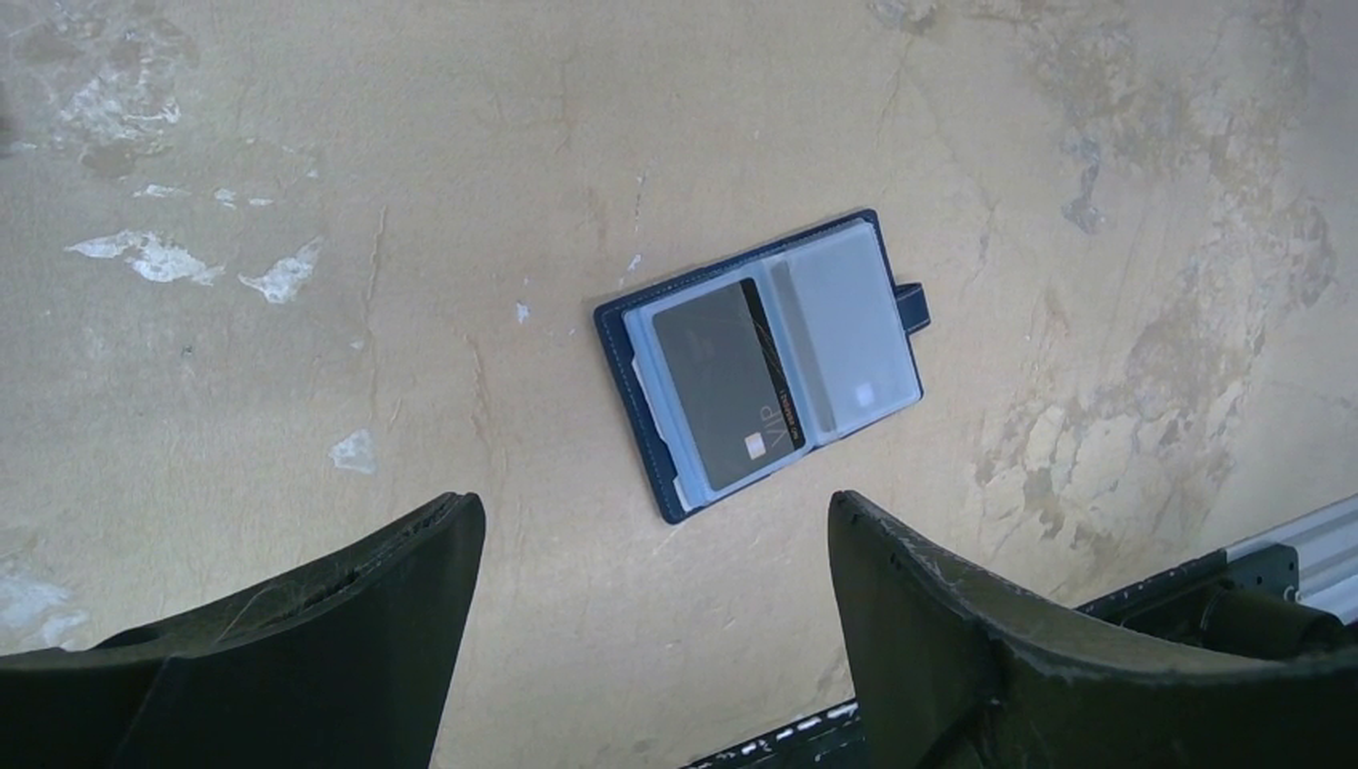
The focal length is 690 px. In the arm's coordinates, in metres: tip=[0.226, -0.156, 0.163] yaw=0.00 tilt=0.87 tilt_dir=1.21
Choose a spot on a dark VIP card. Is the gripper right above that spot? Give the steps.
Dark VIP card: at (723, 361)
Spot straight below the gripper: (527, 440)
Error right in the image ≈ 0.085 m
Error up in the image ≈ 0.034 m
Image right, in the arm's axes = (cos(yaw), sin(yaw)) = (cos(0.00), sin(0.00)) = (1.000, 0.000)
Image up, in the arm's axes = (-sin(yaw), cos(yaw)) = (0.000, 1.000)
Move = error right * image right + error up * image up = 0.085 * (1.000, 0.000) + 0.034 * (0.000, 1.000) = (0.085, 0.034) m
Target = tip + move = (0.226, -0.156) + (0.085, 0.034) = (0.311, -0.122) m
Length of the move = sqrt(0.085^2 + 0.034^2) = 0.092 m
Lined up (within 0.02 m)? 0.092 >= 0.02, so no
